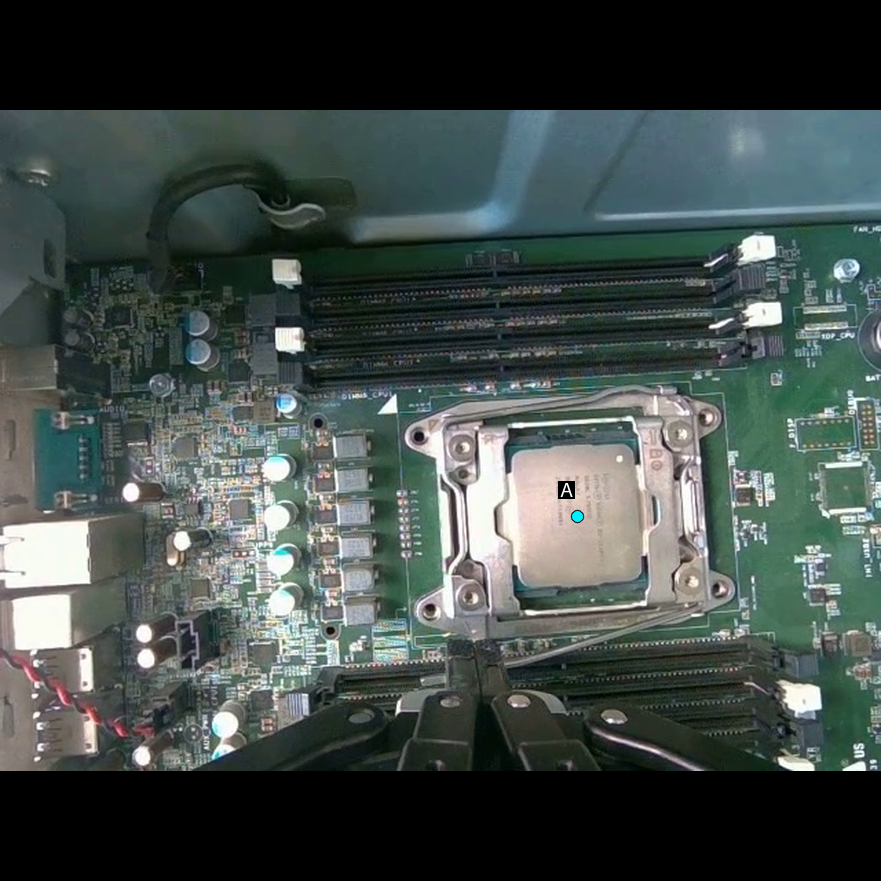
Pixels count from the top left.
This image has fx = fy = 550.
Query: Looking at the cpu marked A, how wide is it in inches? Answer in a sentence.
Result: A gripper closing on the cpu marked A needs an opening of about 1.7 inches.
